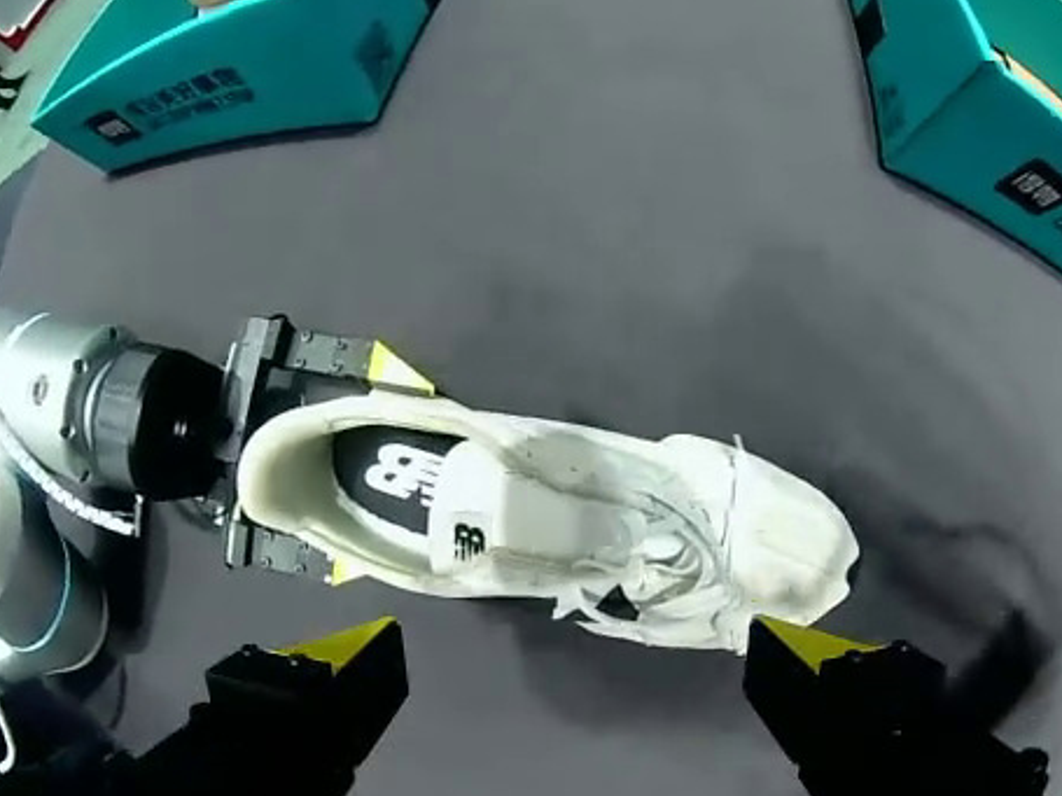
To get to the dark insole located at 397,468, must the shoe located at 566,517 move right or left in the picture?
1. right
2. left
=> 2.
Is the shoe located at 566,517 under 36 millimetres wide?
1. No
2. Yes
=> 1.
